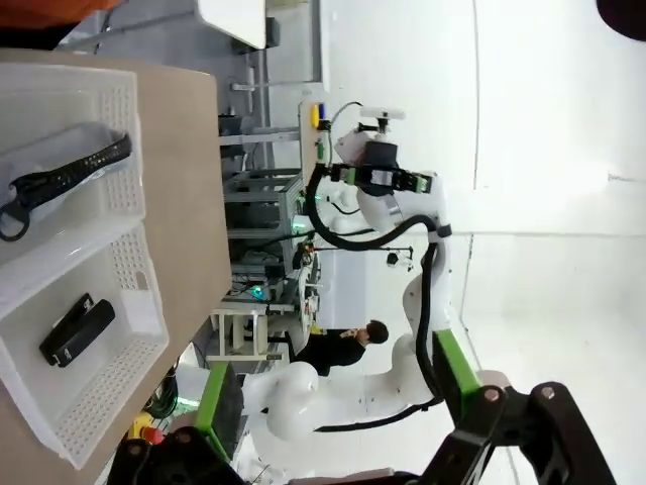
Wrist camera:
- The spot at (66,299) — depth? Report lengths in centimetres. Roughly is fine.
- 40cm
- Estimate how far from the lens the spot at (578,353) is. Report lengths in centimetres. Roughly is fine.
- 326cm
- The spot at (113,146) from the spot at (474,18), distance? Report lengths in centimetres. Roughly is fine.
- 389cm
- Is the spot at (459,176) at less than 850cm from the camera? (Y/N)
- Y
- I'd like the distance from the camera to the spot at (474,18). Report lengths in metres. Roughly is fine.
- 3.01m
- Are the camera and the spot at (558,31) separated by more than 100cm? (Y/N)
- Y
